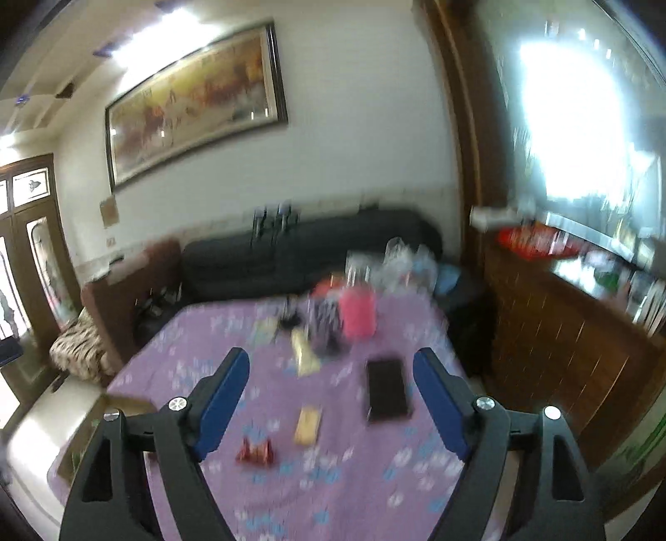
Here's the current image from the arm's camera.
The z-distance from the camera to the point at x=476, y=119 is 99.5cm.
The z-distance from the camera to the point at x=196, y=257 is 172.6cm.
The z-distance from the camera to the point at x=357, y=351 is 57.1cm.
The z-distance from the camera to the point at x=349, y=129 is 152.9cm.
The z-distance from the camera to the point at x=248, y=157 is 164.4cm.
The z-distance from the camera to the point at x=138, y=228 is 190.9cm.
